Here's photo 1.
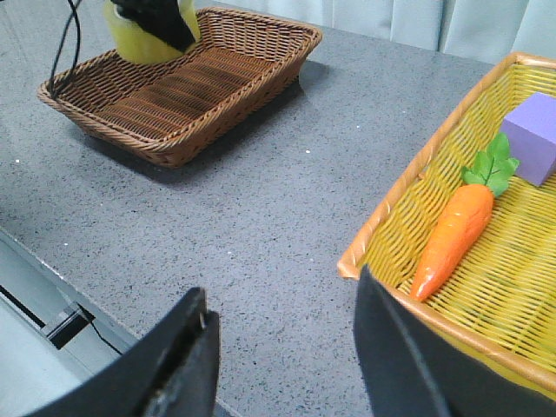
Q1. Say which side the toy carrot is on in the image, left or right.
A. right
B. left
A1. A

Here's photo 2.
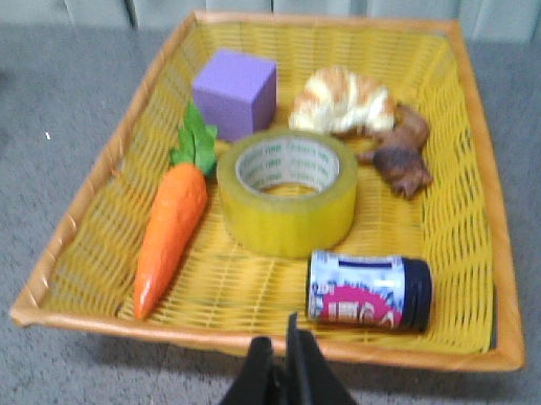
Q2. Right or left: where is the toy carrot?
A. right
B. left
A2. B

